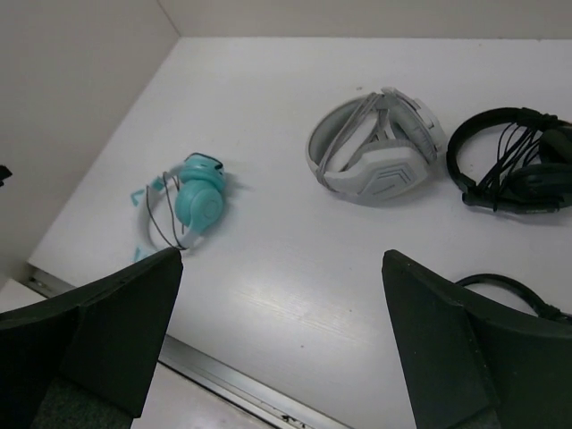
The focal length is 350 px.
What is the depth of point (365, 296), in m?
0.50
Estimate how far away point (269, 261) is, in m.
0.57
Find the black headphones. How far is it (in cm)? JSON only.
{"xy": [517, 187], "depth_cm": 45.6}
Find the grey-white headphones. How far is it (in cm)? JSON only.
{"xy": [374, 147], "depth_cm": 50.2}
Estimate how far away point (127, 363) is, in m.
0.10
